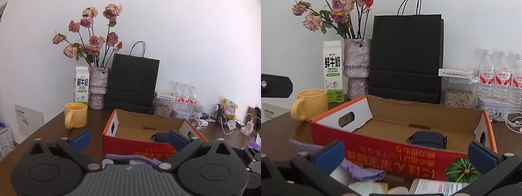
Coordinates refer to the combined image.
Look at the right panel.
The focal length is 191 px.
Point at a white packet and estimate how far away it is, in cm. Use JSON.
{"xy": [432, 189], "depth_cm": 21.3}
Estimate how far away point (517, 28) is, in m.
0.595
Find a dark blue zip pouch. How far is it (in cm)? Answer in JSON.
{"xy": [428, 139], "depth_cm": 37.1}
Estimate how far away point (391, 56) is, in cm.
64.9
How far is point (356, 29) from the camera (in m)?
0.716
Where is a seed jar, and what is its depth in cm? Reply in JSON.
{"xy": [459, 95], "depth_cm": 60.0}
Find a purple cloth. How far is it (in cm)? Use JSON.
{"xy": [358, 170], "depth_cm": 23.0}
